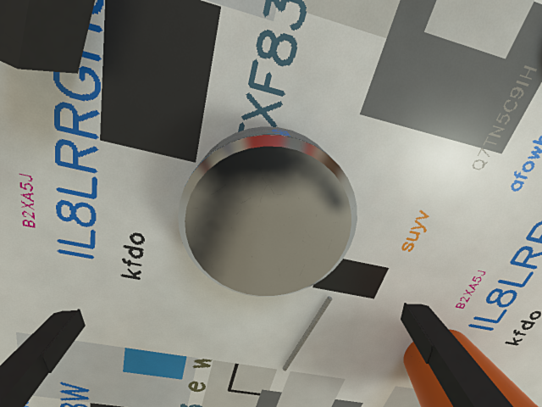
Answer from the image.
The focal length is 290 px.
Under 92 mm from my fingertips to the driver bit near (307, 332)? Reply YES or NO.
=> NO.
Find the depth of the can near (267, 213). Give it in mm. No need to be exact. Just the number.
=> 129
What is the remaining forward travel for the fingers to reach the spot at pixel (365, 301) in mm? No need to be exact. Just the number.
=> 80
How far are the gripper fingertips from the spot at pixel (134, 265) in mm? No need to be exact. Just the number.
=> 113
